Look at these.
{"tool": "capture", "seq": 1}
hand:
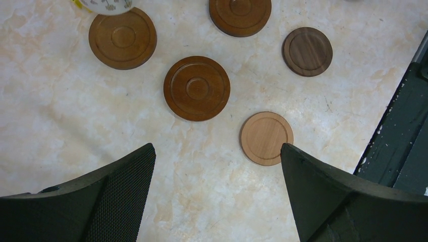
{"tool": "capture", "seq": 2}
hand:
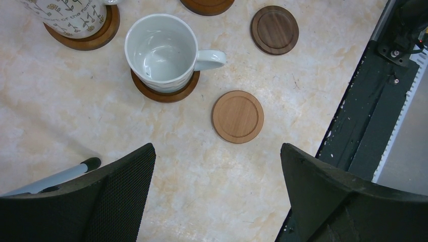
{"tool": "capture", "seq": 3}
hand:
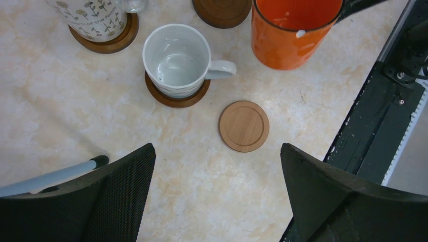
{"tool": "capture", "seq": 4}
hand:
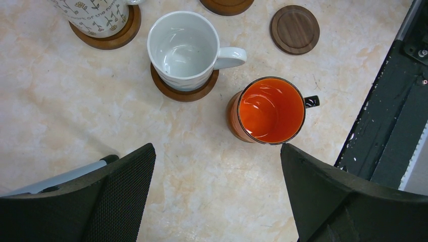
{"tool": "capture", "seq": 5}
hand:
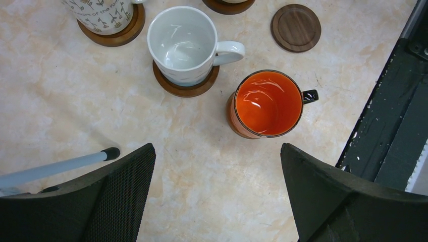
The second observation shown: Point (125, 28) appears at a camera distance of 35 centimetres.
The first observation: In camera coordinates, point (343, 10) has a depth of 40 centimetres.
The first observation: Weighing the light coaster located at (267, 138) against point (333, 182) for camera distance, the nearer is point (333, 182).
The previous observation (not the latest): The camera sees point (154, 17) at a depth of 36 centimetres.
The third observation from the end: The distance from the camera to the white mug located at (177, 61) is 37 centimetres.
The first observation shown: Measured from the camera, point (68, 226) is 6 centimetres away.
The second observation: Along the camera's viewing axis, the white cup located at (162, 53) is 35 centimetres out.
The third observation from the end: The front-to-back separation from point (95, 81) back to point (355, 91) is 7 centimetres.
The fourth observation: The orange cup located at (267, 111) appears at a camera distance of 36 centimetres.
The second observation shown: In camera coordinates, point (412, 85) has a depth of 43 centimetres.
